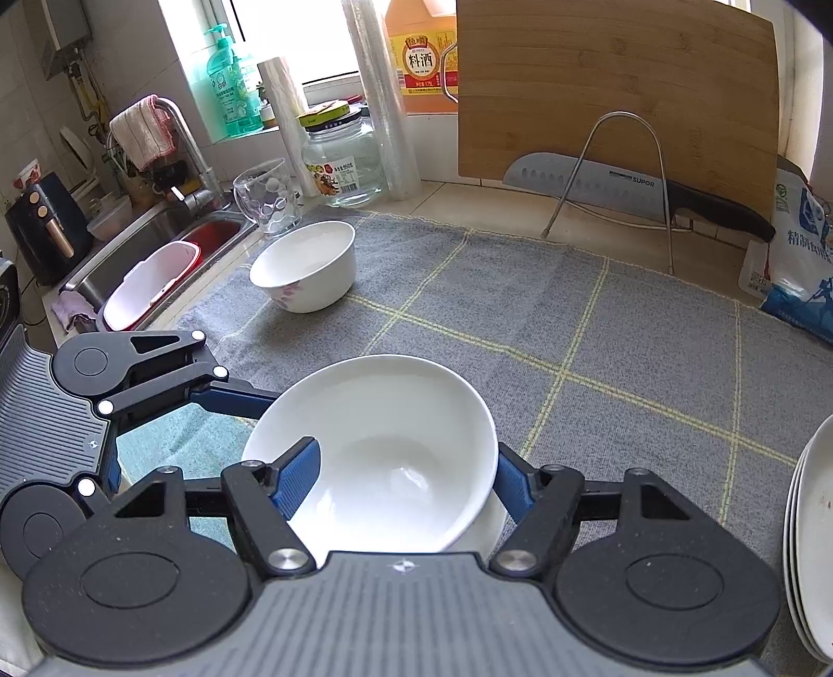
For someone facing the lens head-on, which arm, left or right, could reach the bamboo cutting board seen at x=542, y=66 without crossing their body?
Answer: left
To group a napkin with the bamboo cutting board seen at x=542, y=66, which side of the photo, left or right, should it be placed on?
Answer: right
